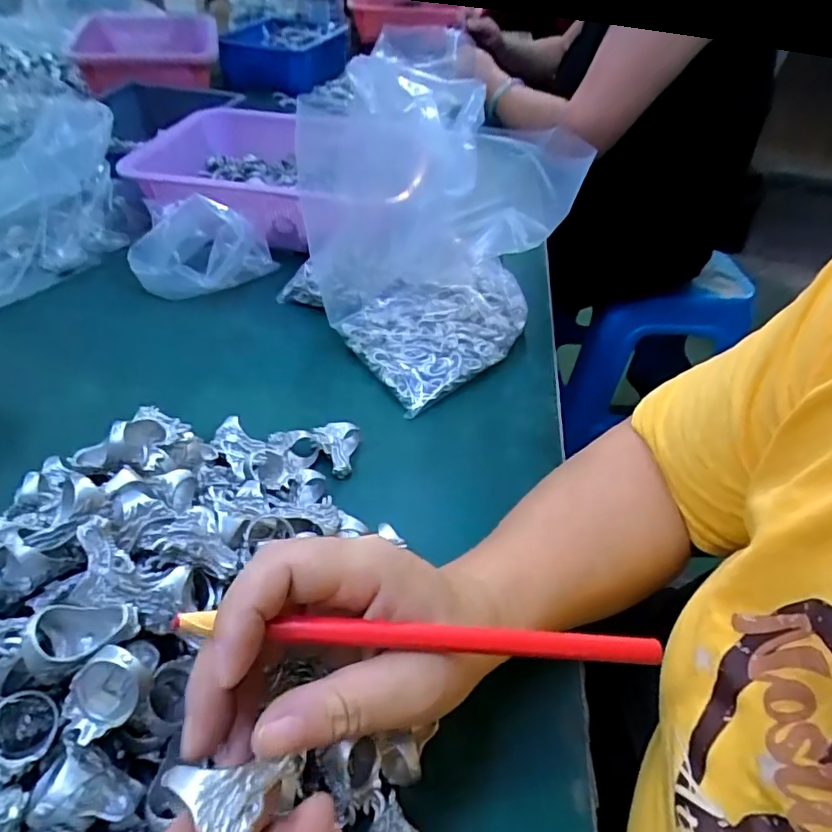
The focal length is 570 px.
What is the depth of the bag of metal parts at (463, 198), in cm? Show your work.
Edge pixels: (302, 96), (518, 339)
Physical size across the line of sight ≈ 25.8 cm
Apparent size = √((518 - 302)² + (339 - 96)²) = 325 px
Distance from the camera = focal length × physical size / apparent size = 570 × 25.8 / 325 = 45.2 cm
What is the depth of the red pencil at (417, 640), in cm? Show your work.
Edge pixels: (171, 622), (664, 653)
Physical size across the line of sight ≈ 17.3 cm
Apparent size = √((664 - 171)² + (653 - 622)²) = 494 px
Distance from the camera = focal length × physical size / apparent size = 570 × 17.3 / 494 = 20.0 cm
